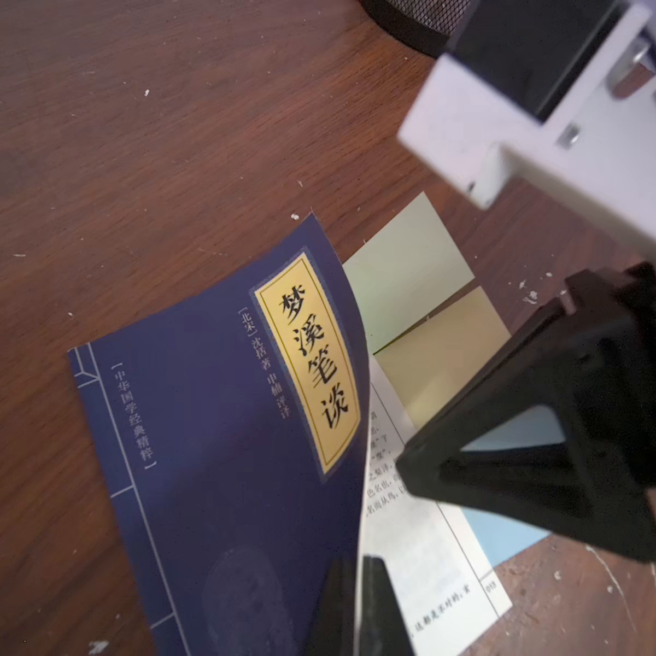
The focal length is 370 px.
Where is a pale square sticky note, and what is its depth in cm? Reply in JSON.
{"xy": [404, 294], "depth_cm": 22.0}
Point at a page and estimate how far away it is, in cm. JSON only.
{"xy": [451, 595], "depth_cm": 16.6}
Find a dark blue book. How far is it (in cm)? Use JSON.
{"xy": [225, 392], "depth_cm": 17.8}
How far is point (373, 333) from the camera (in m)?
0.208
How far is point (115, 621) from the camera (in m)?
0.138
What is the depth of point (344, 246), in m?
0.227
